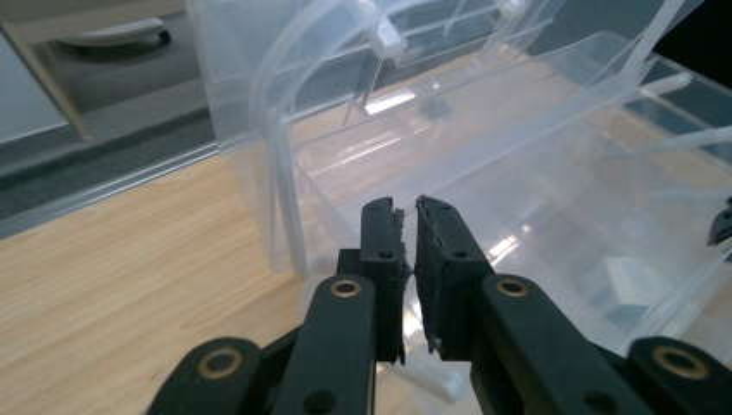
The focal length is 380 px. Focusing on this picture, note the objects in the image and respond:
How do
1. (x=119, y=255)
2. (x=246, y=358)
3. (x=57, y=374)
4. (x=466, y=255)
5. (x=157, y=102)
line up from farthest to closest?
(x=157, y=102) → (x=119, y=255) → (x=57, y=374) → (x=466, y=255) → (x=246, y=358)

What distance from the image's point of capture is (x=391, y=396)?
0.291m

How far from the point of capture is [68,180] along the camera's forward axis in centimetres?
122.5

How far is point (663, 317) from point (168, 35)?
2047 mm

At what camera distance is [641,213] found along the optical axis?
1.360 feet

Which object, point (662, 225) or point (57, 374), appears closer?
point (57, 374)

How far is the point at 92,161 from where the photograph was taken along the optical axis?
1291mm

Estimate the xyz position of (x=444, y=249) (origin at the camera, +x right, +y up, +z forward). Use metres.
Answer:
(0.017, -0.009, 0.083)

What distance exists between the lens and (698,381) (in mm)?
52

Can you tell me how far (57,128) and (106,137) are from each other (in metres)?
0.139

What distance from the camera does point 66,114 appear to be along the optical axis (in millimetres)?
1225

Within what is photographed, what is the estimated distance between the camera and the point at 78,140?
127.8cm

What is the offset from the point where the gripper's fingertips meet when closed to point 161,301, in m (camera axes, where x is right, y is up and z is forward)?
(-0.191, -0.075, 0.216)

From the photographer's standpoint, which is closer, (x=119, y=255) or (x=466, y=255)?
(x=466, y=255)

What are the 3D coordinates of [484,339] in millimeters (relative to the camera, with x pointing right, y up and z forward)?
(23, -26, 73)

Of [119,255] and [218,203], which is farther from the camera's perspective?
[218,203]

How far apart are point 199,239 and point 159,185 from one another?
9.3 centimetres

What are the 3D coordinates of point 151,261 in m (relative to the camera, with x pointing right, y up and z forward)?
(-0.204, -0.051, 0.353)

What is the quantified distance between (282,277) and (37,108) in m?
1.310

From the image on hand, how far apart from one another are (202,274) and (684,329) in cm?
44.1

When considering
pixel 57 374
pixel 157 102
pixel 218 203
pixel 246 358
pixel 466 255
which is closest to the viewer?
pixel 246 358

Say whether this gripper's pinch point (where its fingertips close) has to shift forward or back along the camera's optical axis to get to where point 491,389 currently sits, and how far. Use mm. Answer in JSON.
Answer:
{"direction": "back", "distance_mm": 46}

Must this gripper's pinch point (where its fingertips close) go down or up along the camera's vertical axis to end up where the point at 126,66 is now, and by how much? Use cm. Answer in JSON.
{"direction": "up", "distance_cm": 60.5}

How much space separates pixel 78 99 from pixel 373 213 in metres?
1.760

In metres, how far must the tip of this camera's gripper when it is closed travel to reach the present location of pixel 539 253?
0.307

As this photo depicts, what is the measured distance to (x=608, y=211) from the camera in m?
0.413

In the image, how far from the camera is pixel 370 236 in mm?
93
